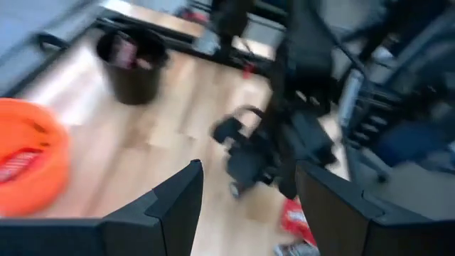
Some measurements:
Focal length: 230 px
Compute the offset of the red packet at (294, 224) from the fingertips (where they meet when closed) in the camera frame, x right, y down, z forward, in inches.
(4.2, 5.9, 12.0)
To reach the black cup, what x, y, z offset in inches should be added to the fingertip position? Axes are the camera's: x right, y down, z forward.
(-7.6, -4.5, 13.4)
